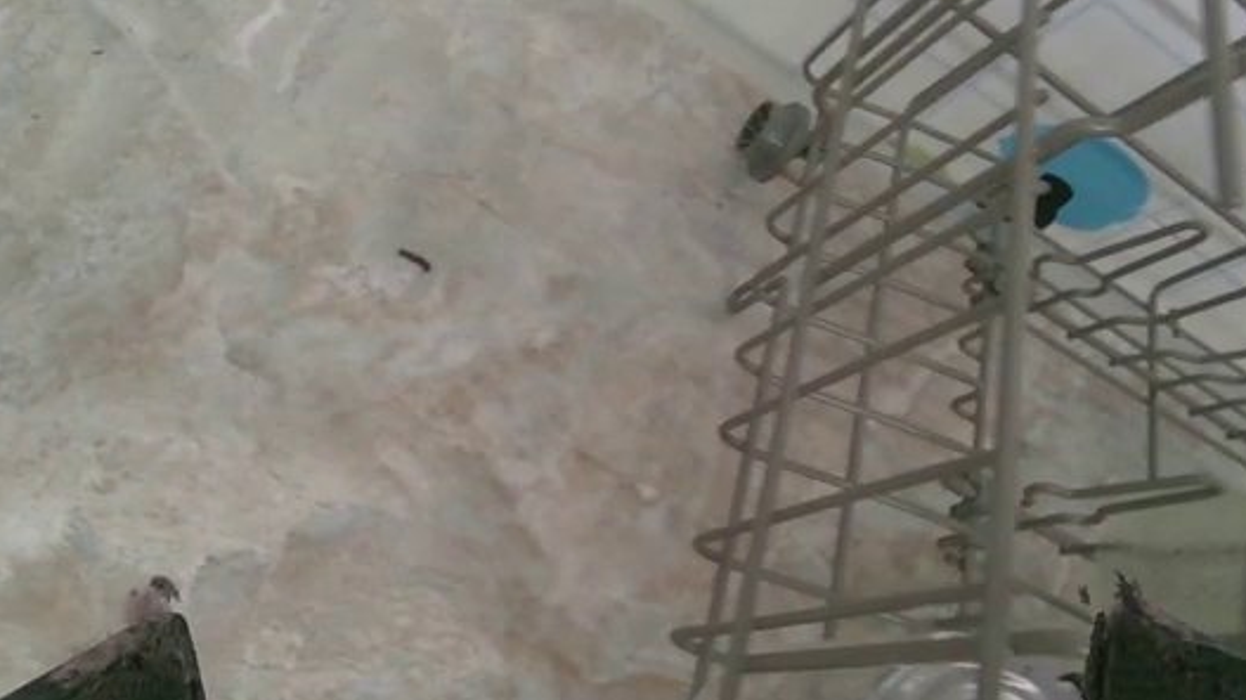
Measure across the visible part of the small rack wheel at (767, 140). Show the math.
Real span ≈ 3.2 cm
Edges: (745, 159), (807, 108)
Apparent span = √((807 - 745)² + (159 - 108)²) = 80 px
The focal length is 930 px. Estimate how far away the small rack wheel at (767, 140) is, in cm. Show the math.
Distance = focal length · real span / apparent span = 930 · 3.2 / 80 = 37.2 cm
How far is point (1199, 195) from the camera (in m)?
0.453
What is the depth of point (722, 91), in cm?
42.0
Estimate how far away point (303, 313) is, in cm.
29.0
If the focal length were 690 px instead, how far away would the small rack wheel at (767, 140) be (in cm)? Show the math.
Distance = focal length · real span / apparent span = 690 · 3.2 / 80 = 27.6 cm
